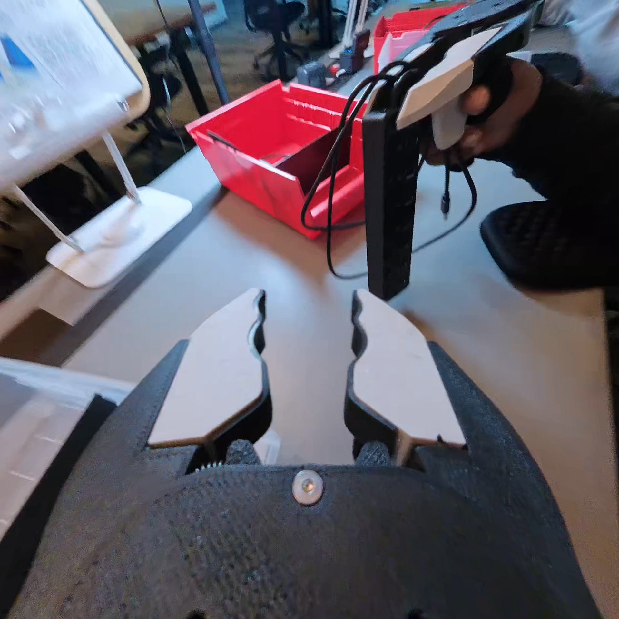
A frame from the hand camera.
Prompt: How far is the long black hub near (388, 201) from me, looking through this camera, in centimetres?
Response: 21.0

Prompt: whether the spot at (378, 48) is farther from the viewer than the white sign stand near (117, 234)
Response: Yes

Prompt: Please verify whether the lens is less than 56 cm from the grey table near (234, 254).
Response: Yes

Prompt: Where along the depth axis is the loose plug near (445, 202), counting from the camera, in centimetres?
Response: 34.6

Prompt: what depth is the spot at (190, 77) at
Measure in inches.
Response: 75.6

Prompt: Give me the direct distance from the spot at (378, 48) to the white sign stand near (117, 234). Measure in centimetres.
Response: 78.6

